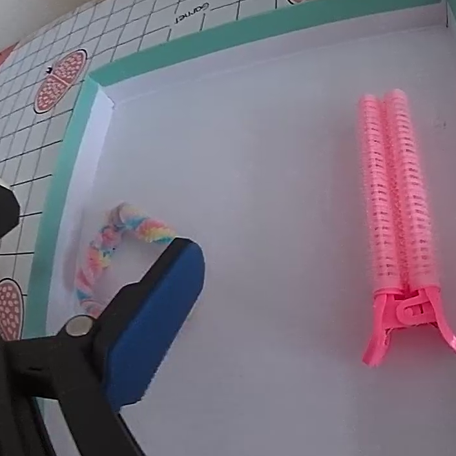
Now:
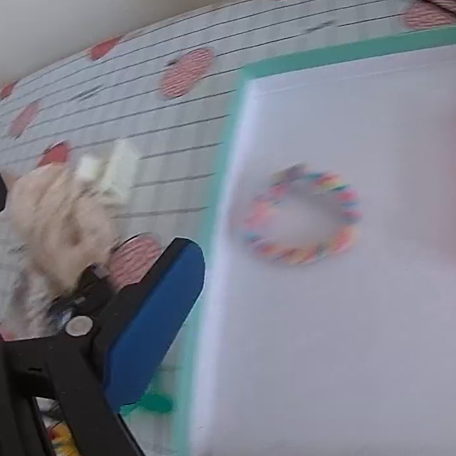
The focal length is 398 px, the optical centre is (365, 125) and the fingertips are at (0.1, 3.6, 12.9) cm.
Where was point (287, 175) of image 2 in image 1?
[112, 217]
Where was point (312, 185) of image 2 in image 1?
[140, 232]
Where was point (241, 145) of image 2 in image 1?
[79, 173]
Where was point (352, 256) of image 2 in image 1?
[186, 341]
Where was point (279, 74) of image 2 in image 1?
[129, 79]
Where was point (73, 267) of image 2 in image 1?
out of view
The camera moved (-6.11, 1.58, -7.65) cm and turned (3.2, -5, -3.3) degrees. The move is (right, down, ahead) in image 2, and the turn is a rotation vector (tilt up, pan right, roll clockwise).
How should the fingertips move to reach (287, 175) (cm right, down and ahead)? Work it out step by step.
In image 1: (112, 217)
Lens distortion: too large to triangulate
Estimated depth ≈ 25.4 cm
Right of the camera = (x − centre x) × depth ÷ focal length = (287 − 365) × 25.4 ÷ 398 = -5.0 cm
Down from the camera = (y − centre y) × depth ÷ focal length = (175 − 125) × 25.4 ÷ 398 = 3.2 cm
From the fingertips = (right, down, depth) − fingertips = (-5.0, 3.2, 25.4) − (0.1, 3.6, 12.9) = (-5.1, -0.4, 12.5) cm
Between the fingers? no
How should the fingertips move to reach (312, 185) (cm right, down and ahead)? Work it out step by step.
In image 1: (140, 232)
Lens distortion: too large to triangulate
Estimated depth ≈ 24.6 cm
Right of the camera = (x − centre x) × depth ÷ focal length = (312 − 365) × 24.6 ÷ 398 = -3.3 cm
Down from the camera = (y − centre y) × depth ÷ focal length = (185 − 125) × 24.6 ÷ 398 = 3.7 cm
From the fingertips = (right, down, depth) − fingertips = (-3.3, 3.7, 24.6) − (0.1, 3.6, 12.9) = (-3.4, 0.1, 11.7) cm
Between the fingers? no
